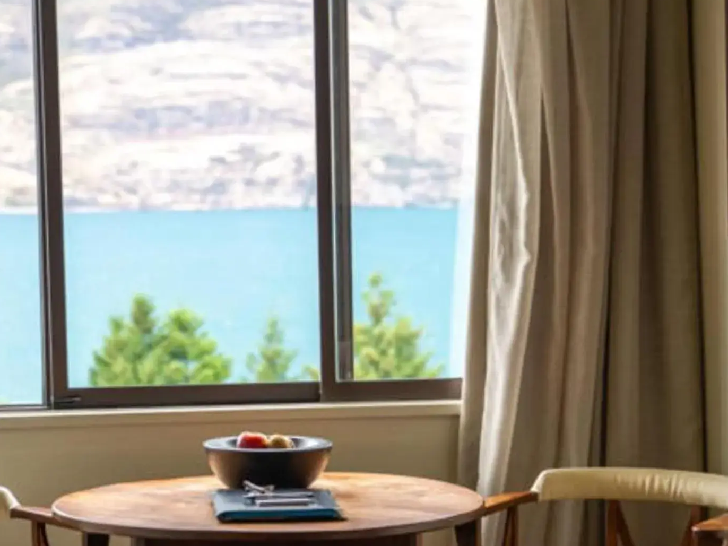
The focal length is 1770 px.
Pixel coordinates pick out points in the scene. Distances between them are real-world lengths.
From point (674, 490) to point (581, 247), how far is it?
2.04 ft

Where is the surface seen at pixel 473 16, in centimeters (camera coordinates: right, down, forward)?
(27, -63, 442)

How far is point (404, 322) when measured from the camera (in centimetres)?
446

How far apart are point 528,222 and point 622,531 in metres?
0.76

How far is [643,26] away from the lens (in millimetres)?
4226

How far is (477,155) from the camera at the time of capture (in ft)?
14.1

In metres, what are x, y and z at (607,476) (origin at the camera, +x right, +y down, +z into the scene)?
(0.56, 0.47, 4.02)

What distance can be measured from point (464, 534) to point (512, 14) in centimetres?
124

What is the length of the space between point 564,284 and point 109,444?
3.80ft

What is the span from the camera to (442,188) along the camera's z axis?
14.6 ft

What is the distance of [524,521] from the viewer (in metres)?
4.19

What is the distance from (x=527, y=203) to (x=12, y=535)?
4.79 ft

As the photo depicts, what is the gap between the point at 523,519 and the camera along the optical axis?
419 centimetres

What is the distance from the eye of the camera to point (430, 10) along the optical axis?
4.42 metres

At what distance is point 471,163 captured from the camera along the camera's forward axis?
4.35 m

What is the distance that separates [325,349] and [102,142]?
2.45 ft

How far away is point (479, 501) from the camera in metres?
3.77

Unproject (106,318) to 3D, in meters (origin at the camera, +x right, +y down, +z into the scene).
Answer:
(-0.63, 0.11, 4.35)
